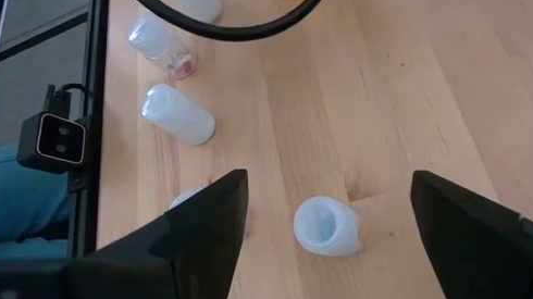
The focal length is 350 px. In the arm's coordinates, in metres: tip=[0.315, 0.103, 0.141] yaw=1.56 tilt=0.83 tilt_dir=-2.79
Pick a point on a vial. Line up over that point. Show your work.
Vial: at (153, 41)
Spot straight below the gripper: (398, 232)
Offset right in the picture ≈ -0.185 m
Offset up in the picture ≈ 0.161 m
Picture right, in the arm's axes = (cos(yaw), sin(yaw)) = (cos(1.56), sin(1.56)) = (0.011, 1.000)
Picture up, in the arm's axes = (-sin(yaw), cos(yaw)) = (-1.000, 0.011)
Move = offset right × picture right + offset up × picture up = -0.185 × (0.011, 1.000) + 0.161 × (-1.000, 0.011) = (-0.163, -0.183) m
New position = tip + move = (0.315, 0.103) + (-0.163, -0.183) = (0.152, -0.080) m
Distance to move = √((-0.163)² + (-0.183)²) = 0.245 m
Lined up to begin with (within 0.02 m)? 0.245 ≥ 0.02, so no
